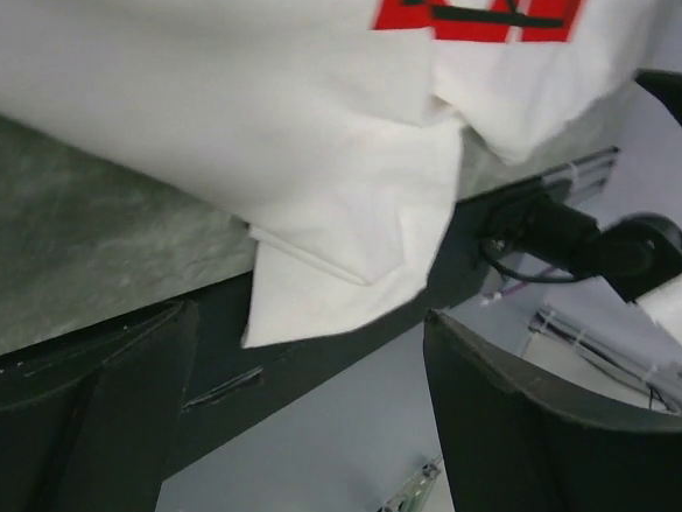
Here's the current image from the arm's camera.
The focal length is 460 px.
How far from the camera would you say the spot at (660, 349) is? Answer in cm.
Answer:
Estimated at 71 centimetres.
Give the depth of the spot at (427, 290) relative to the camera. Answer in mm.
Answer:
The camera is 407 millimetres from the spot at (427, 290).
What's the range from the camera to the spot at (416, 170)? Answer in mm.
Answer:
Around 299 millimetres.
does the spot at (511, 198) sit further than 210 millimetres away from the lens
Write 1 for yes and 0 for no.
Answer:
1
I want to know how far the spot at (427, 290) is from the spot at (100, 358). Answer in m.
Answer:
Roughly 0.34 metres.
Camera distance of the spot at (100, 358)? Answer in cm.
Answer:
The depth is 9 centimetres.
